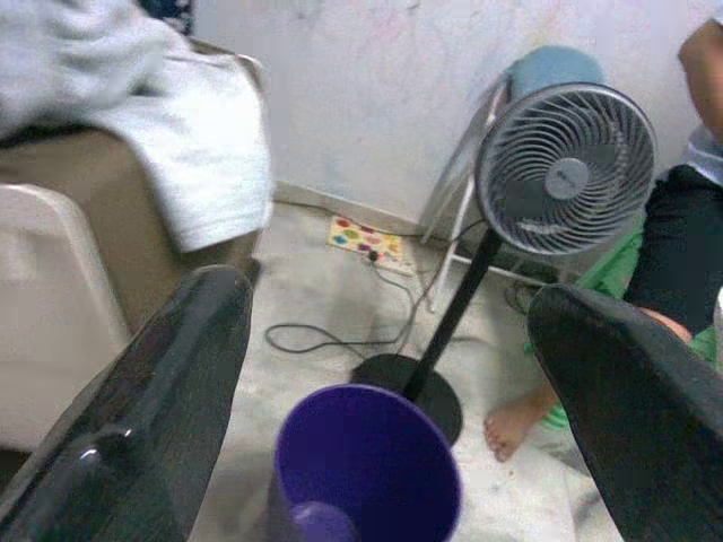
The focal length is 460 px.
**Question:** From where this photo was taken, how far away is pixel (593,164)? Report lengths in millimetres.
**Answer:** 687

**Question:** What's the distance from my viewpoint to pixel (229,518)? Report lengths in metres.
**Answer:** 0.834

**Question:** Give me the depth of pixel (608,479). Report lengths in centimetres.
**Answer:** 7.5

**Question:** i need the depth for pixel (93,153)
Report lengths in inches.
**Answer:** 9.8

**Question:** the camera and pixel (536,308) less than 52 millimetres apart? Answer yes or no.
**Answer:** No.

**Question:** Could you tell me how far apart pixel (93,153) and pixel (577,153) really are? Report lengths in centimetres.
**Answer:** 64.7

